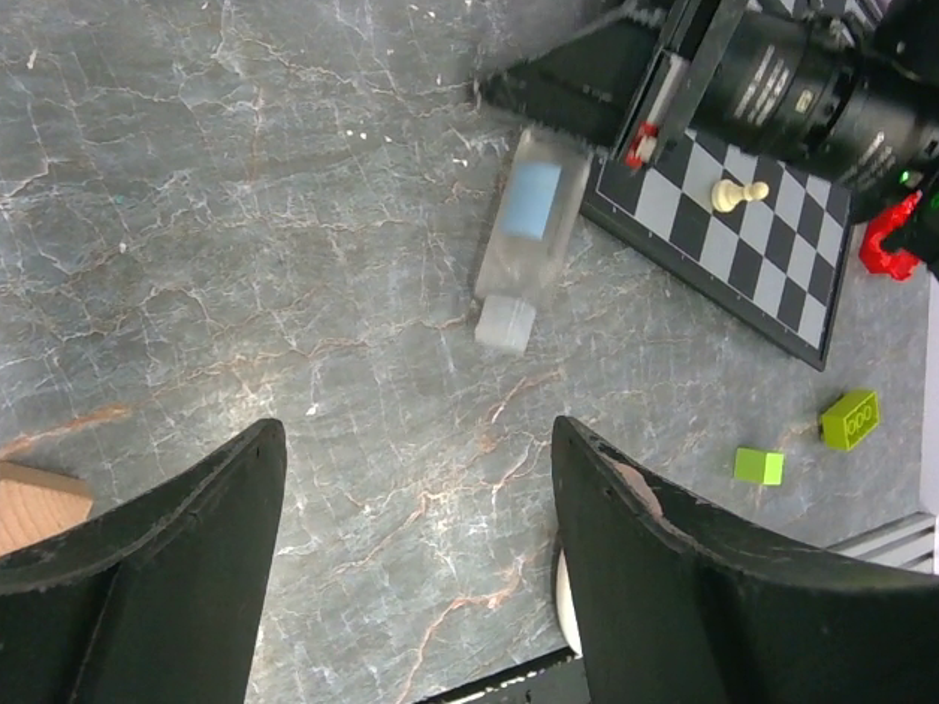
Q: Please estimate the fingertips' distance from the chessboard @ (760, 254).
A: About 41.0 cm.
